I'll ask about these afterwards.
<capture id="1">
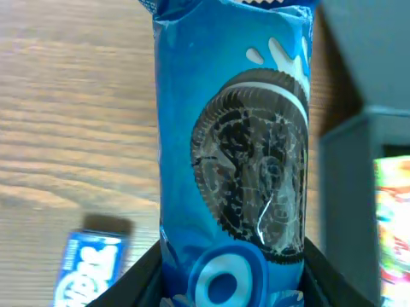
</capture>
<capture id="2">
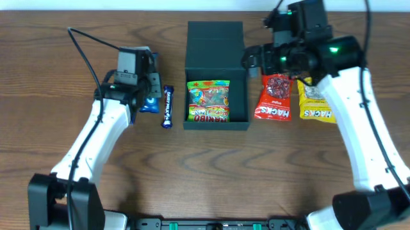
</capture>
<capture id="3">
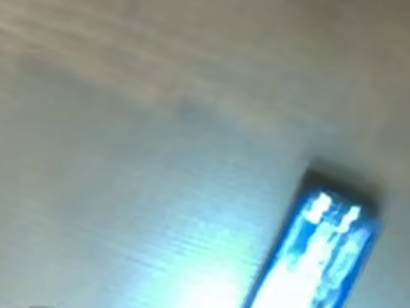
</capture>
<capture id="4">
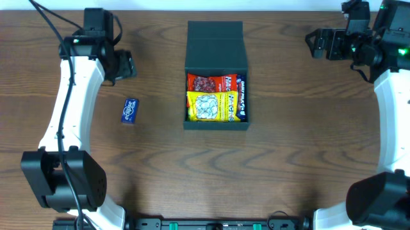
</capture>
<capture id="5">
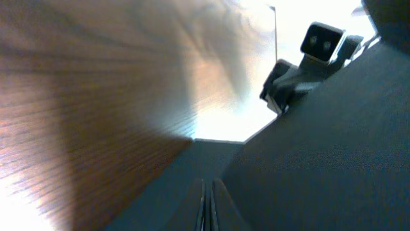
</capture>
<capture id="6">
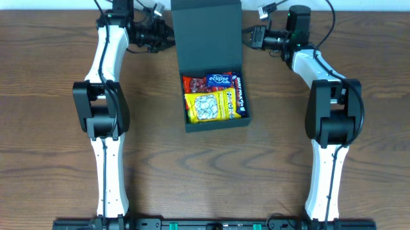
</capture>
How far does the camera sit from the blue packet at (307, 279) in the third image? 10 in
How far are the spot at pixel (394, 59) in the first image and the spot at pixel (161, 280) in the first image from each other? 9 in
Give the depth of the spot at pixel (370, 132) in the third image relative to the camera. 10 in
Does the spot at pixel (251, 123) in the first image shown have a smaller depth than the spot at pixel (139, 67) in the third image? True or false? true
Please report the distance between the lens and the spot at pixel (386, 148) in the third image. 10 in
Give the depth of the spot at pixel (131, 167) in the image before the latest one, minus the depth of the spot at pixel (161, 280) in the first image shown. 6 in
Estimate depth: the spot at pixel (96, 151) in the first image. 9 in
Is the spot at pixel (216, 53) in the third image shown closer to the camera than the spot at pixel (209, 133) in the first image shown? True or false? false
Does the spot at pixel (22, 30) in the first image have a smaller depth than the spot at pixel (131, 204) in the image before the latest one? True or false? false
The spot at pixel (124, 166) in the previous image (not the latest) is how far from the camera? 8 in
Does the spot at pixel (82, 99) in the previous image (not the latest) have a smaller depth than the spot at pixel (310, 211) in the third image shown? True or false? true
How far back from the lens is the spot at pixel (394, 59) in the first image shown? 8 in
